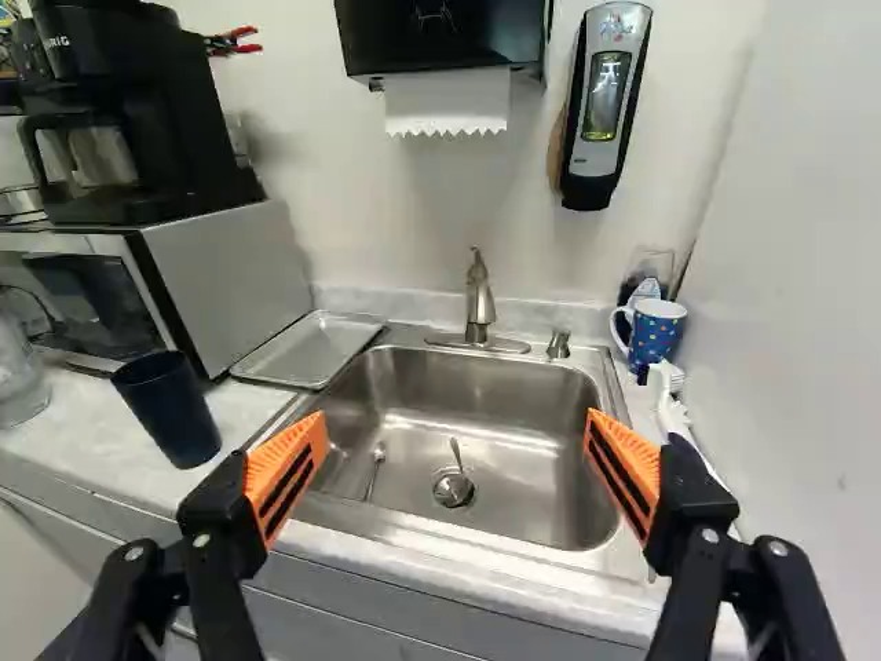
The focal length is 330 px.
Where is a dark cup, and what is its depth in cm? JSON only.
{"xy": [168, 409], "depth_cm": 44.7}
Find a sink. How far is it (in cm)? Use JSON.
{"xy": [556, 474], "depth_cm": 71.3}
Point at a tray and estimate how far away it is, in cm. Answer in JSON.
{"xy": [310, 347], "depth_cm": 81.3}
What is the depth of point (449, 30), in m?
0.44
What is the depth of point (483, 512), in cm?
65.8
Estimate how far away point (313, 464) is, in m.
0.17
